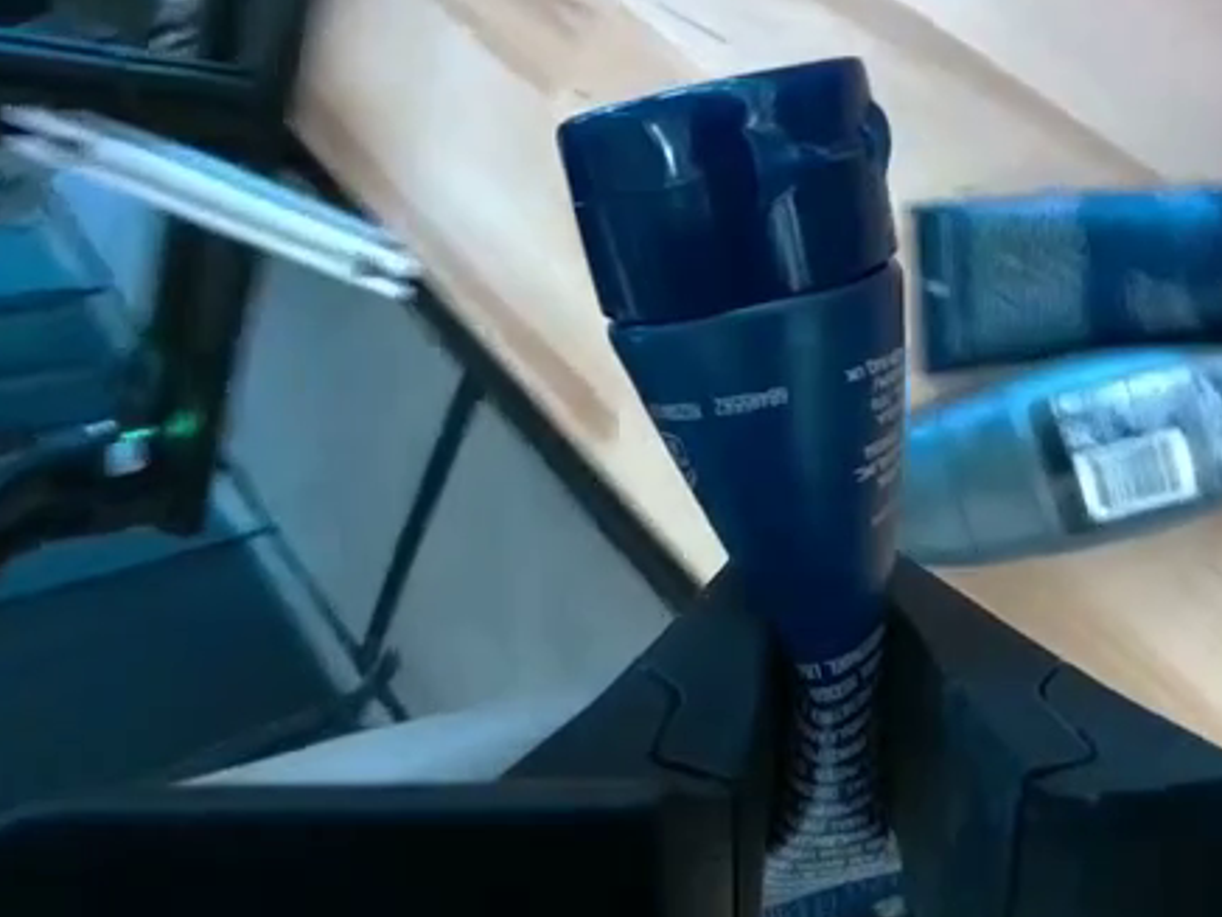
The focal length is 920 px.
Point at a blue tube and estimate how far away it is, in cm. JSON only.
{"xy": [727, 169], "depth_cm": 7.4}
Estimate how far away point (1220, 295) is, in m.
0.186
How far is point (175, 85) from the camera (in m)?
0.382
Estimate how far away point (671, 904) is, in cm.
3.9
